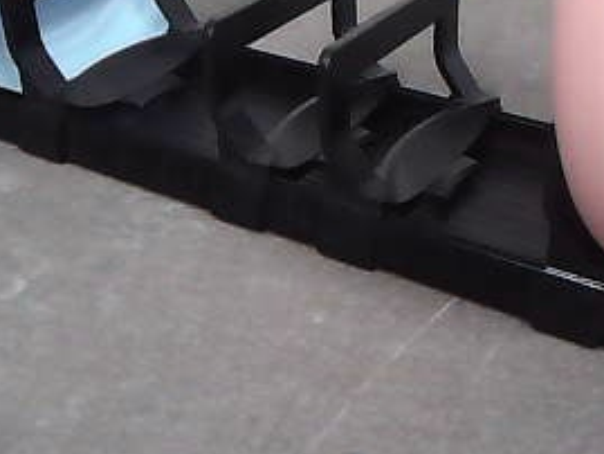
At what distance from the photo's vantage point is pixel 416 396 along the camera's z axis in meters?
0.315

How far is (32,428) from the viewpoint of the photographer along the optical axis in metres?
0.304

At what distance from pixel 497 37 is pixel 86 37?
227 millimetres

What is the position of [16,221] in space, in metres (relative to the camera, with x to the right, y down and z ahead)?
(-0.113, -0.002, 0.405)

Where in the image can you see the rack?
(486, 223)

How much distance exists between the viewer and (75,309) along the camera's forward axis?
0.354 m

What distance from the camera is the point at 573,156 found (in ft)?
0.931

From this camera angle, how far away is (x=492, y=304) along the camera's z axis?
0.353m

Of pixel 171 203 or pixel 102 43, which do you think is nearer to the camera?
pixel 171 203

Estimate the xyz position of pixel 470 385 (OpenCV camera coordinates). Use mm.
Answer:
(53, 50, 319)

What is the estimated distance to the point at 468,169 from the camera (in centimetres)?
42.0

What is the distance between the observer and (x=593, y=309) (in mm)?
329

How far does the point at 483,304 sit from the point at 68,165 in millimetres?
195

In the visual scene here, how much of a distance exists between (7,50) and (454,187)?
200mm

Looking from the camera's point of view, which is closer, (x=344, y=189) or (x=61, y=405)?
(x=61, y=405)

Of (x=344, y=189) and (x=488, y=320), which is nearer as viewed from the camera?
(x=488, y=320)

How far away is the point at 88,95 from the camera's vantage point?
461mm

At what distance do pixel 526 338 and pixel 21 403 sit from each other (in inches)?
6.49
